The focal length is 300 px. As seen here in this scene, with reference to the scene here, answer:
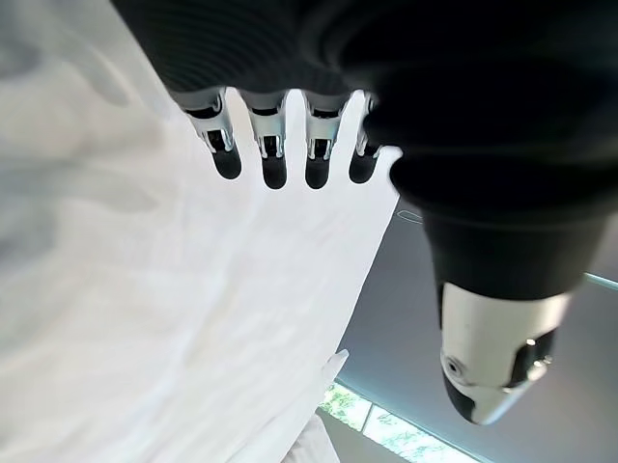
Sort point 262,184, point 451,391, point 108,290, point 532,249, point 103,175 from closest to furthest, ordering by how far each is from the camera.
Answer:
point 532,249 → point 451,391 → point 103,175 → point 108,290 → point 262,184

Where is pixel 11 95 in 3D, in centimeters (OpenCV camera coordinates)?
(-12.4, -6.3, 12.1)

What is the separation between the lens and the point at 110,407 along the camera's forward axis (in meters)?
0.23

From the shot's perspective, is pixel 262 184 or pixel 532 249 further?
pixel 262 184

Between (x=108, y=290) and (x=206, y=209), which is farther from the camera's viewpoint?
(x=206, y=209)

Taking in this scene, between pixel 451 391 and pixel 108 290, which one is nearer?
pixel 451 391

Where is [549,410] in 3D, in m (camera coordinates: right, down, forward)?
(0.927, 0.641, 1.196)

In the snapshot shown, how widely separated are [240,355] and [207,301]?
0.14 meters

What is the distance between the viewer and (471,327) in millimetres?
79

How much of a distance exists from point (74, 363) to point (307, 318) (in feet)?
1.37

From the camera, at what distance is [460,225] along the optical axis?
62mm

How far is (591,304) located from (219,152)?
1474 mm

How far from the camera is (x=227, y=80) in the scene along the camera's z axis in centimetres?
7.6

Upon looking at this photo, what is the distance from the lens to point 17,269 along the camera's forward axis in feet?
0.48

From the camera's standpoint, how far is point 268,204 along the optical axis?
12.26 inches

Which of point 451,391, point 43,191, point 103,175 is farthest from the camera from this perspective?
point 103,175

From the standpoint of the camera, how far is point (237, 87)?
8.0cm

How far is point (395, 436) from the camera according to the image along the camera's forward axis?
5.794ft

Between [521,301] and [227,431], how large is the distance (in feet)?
1.61

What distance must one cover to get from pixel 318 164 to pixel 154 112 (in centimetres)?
10.0

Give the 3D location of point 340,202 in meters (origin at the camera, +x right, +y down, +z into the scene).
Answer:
(0.040, -0.077, 0.492)

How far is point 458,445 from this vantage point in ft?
4.34

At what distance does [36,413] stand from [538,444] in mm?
1646
